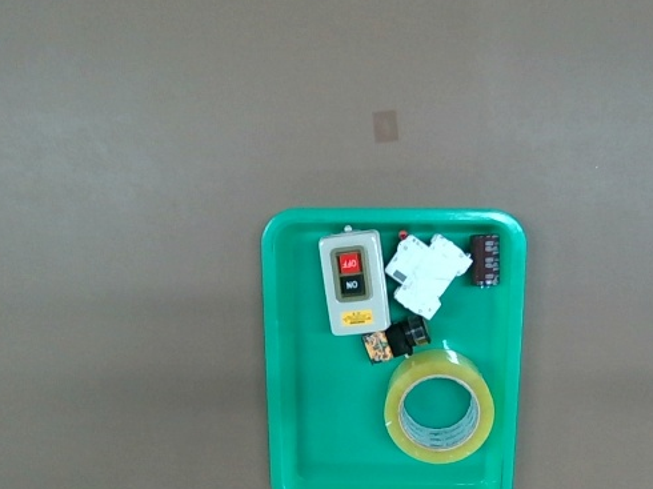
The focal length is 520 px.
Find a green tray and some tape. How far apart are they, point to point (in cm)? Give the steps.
Green tray: pixel (337, 463), depth ≈ 59.0 cm
Tape: pixel (441, 445), depth ≈ 53.7 cm
Difference across the image ≈ 11.7 cm
Depth difference = 59.0 − 53.7 = 5.3 cm
Total distance = √(difference across the image² + depth difference²) = √(11.7² + 5.3²) = 12.8 cm
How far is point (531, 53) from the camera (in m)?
0.496
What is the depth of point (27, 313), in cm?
57.0
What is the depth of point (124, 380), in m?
0.581
